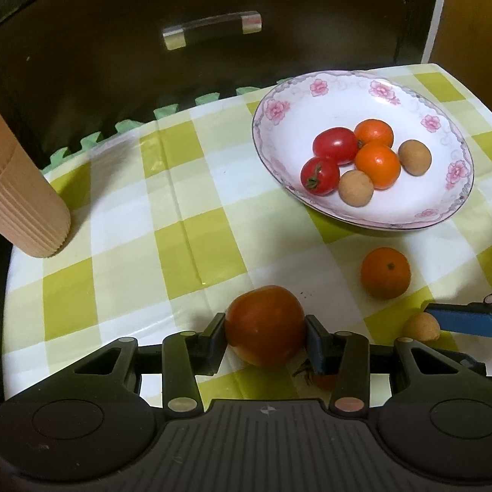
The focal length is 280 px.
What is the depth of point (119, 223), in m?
0.20
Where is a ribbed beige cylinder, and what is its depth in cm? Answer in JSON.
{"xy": [33, 224], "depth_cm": 15.7}
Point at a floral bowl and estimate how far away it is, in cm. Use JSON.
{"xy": [307, 105], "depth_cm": 23.4}
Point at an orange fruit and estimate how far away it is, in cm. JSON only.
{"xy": [385, 268], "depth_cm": 15.9}
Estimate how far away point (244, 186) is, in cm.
21.4
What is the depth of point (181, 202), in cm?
21.0
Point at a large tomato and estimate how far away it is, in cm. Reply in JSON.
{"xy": [265, 328], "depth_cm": 13.0}
